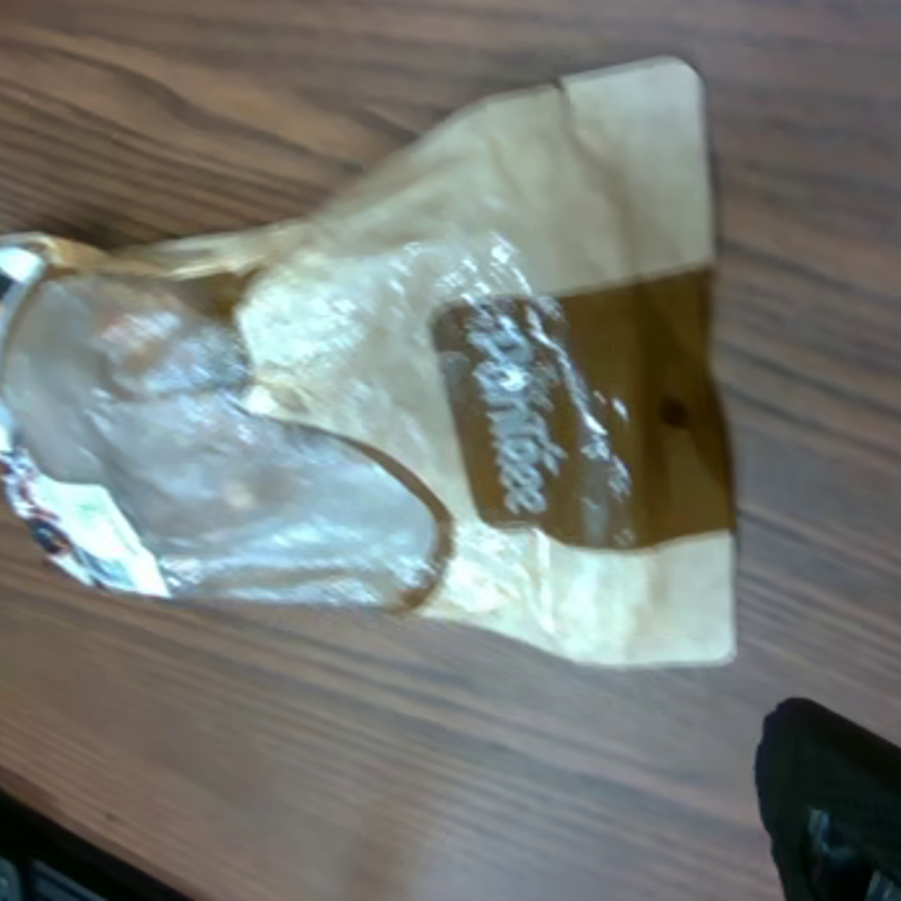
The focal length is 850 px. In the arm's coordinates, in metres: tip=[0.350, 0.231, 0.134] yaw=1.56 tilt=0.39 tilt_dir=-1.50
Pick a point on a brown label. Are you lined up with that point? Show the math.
Brown label: pixel (584, 404)
Going straight down, the gripper lands at: (557, 366)
Offset right in the picture ≈ 0.007 m
Offset up in the picture ≈ -0.009 m
Picture right, in the arm's axes = (cos(yaw), sin(yaw)) = (cos(1.56), sin(1.56)) = (0.011, 1.000)
Picture up, in the arm's axes = (-sin(yaw), cos(yaw)) = (-1.000, 0.011)
Move = offset right * picture right + offset up * picture up = 0.007 * (0.011, 1.000) + (-0.009) * (-1.000, 0.011) = (0.009, 0.007) m
Goal = tip + move = (0.350, 0.231) + (0.009, 0.007) = (0.359, 0.238) m
Distance to move = sqrt(0.009^2 + 0.007^2) = 0.011 m
Lined up (within 0.02 m)? 0.011 < 0.02, so yes
